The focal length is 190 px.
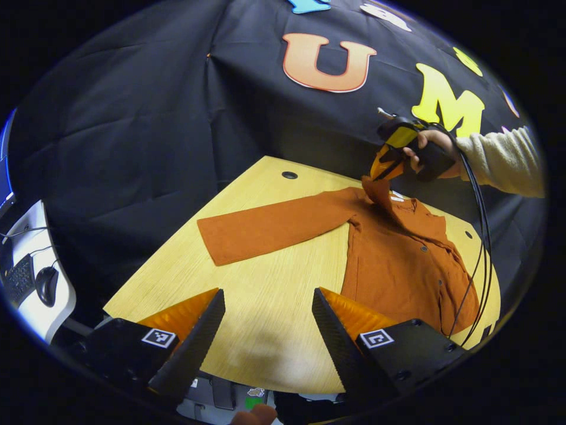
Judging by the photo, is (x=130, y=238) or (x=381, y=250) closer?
(x=381, y=250)

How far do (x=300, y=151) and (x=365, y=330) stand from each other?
0.667 meters

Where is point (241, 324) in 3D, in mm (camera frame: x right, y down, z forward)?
(-54, 171, 208)

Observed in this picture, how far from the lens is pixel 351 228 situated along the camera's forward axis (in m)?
0.423

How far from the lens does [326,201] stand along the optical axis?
49.5cm

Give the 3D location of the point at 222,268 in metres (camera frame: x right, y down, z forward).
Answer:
(-0.096, 0.103, 0.279)

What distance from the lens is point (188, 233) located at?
32.8cm

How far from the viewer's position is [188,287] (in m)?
0.236

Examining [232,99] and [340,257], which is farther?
[232,99]

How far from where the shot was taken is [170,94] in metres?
0.402

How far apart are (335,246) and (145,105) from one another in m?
0.680

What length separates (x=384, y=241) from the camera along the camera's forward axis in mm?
394

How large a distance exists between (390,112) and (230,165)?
638 mm

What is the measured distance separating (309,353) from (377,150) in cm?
63.8

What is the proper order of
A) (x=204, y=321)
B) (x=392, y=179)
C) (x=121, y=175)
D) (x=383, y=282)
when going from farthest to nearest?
(x=392, y=179) → (x=121, y=175) → (x=383, y=282) → (x=204, y=321)

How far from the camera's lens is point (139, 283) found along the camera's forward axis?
0.700 ft

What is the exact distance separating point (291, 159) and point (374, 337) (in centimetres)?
70.1

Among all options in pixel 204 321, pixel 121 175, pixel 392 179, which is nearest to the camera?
pixel 204 321

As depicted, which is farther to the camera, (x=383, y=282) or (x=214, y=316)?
(x=383, y=282)

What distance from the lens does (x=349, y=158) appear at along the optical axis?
1.998ft

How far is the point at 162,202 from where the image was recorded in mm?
608

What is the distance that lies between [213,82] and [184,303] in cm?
71.9

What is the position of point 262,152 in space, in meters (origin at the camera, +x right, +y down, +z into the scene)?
(-0.080, -0.269, 0.708)
